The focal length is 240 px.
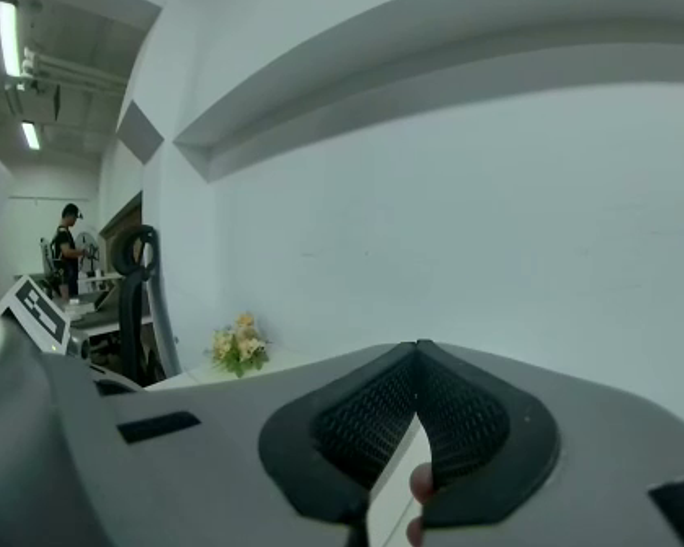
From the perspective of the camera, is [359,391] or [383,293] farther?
[383,293]

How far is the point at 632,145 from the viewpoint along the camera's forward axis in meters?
0.18

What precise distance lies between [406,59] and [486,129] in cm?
24.9

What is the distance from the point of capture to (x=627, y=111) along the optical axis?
6.60 inches

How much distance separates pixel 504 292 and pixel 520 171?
0.725 ft

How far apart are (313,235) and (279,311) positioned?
277 mm

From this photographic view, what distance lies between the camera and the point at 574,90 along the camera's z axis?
0.22 metres

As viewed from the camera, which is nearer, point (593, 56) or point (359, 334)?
point (593, 56)

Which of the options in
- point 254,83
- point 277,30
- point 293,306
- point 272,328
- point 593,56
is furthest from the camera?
point 272,328

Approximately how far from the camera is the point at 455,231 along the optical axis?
413 millimetres

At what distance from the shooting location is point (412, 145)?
0.43m

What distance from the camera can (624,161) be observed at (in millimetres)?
199

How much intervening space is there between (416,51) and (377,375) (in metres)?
0.58

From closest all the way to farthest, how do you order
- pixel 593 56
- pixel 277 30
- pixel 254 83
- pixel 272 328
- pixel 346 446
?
pixel 346 446 → pixel 593 56 → pixel 277 30 → pixel 254 83 → pixel 272 328

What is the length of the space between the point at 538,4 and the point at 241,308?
1140mm

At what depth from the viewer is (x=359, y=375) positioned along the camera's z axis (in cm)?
9.5

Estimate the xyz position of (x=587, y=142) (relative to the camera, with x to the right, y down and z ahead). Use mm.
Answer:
(393, -204, 232)

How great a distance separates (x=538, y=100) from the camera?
26.3 centimetres

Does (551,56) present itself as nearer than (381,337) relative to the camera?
Yes

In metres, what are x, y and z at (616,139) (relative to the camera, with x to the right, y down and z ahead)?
(0.437, -0.204, 0.197)

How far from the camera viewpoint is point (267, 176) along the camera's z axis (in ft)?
2.32

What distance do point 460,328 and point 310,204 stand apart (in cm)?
45.3

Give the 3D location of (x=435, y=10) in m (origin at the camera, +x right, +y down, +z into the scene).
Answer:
(0.126, -0.441, 0.249)
